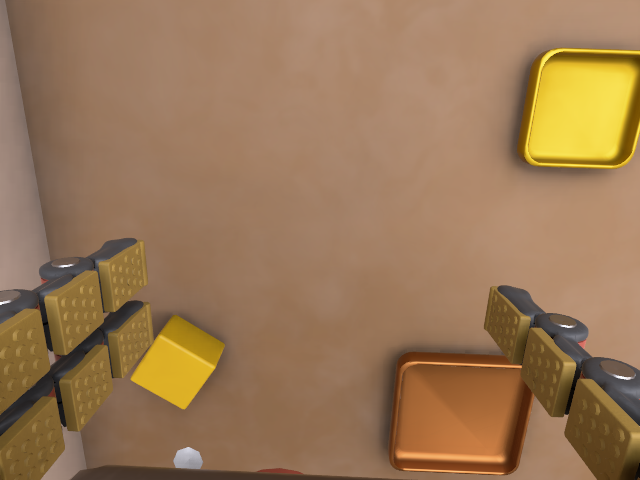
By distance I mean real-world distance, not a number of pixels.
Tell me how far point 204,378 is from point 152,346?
37 mm

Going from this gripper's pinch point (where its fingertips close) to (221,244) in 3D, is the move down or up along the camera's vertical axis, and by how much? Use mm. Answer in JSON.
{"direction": "up", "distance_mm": 20}

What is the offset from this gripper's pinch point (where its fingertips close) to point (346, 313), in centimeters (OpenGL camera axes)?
(1.8, -2.5, -10.9)

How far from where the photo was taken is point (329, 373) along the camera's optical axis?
291 millimetres

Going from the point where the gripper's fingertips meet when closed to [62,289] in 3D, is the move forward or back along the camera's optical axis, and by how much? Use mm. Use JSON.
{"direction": "back", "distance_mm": 51}

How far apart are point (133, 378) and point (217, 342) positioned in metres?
0.054

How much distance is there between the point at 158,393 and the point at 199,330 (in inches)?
1.76

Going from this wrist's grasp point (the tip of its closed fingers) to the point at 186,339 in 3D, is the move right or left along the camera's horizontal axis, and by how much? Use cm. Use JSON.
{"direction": "left", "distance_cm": 8.2}

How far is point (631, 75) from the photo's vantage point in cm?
22.5

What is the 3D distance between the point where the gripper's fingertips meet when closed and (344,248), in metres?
0.098

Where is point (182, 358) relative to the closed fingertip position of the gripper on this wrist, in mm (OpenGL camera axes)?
(-82, -49, -89)

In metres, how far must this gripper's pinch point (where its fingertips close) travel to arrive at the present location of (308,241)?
0.097

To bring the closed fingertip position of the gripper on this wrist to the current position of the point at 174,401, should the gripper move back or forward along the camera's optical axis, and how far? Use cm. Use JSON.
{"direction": "forward", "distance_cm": 9.9}

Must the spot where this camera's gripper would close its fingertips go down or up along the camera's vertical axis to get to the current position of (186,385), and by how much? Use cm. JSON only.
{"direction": "down", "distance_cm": 6.7}

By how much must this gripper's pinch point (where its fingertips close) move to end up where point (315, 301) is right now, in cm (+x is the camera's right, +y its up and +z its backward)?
(-0.2, -1.7, -10.7)

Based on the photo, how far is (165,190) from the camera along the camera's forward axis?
9.98 inches

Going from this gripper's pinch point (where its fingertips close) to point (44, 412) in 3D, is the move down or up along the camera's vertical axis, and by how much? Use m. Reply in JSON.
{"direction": "down", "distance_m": 0.021}

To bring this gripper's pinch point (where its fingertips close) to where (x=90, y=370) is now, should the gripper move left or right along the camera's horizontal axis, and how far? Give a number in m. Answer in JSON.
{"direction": "left", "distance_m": 0.069}

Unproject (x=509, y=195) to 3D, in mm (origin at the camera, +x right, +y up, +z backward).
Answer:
(112, 26, -250)

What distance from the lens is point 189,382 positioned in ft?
0.860
